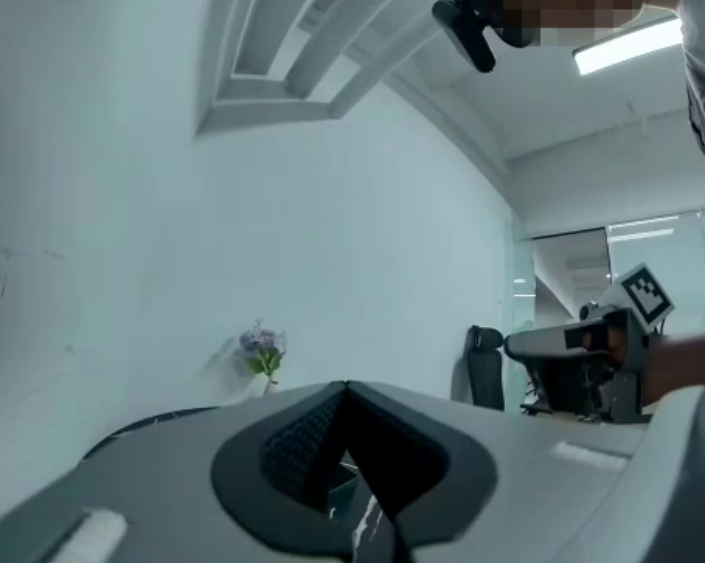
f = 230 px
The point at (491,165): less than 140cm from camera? No
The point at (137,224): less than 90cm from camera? Yes
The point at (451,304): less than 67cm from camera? No
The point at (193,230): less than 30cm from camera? No
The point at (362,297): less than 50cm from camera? No
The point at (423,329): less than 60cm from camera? No
